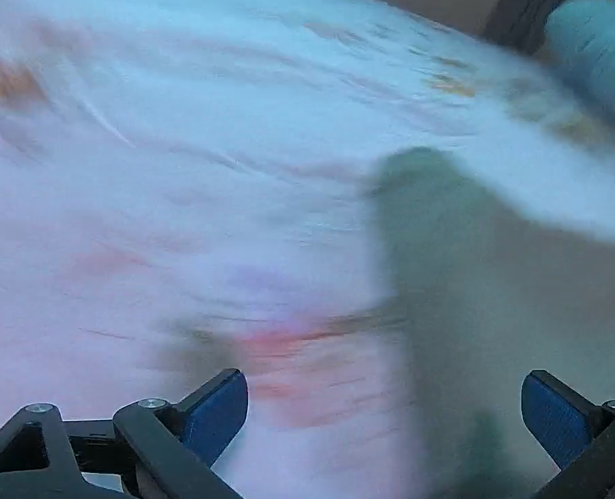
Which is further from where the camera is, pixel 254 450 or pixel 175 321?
pixel 175 321

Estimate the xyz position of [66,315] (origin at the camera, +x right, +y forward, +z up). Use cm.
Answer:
(-10.0, 19.2, -2.6)

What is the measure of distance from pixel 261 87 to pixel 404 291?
273 millimetres

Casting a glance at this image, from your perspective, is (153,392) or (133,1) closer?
(153,392)

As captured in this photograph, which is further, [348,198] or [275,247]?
[348,198]

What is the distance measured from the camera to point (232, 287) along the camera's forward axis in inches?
9.35

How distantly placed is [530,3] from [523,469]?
1843mm

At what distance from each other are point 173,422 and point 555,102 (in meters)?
1.058

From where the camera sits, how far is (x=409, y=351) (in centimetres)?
23.4

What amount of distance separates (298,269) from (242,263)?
0.097 feet

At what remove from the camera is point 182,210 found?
0.899 feet

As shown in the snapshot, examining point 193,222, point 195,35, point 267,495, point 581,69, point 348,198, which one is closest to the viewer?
point 267,495

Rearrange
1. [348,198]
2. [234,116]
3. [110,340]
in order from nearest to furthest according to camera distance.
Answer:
[110,340] → [348,198] → [234,116]

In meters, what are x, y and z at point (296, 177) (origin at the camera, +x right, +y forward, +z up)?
(-0.008, 0.341, 0.048)

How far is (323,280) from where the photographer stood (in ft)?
0.862

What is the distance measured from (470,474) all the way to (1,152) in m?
0.304

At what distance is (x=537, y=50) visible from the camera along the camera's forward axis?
5.488 ft

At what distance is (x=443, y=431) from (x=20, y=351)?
17.3 cm

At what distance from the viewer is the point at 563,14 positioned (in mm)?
1200

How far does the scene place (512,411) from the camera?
0.671 feet

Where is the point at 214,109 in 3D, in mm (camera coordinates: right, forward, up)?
(-76, 394, 110)

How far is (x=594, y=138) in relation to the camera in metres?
0.827

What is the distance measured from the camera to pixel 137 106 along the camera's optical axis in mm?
363
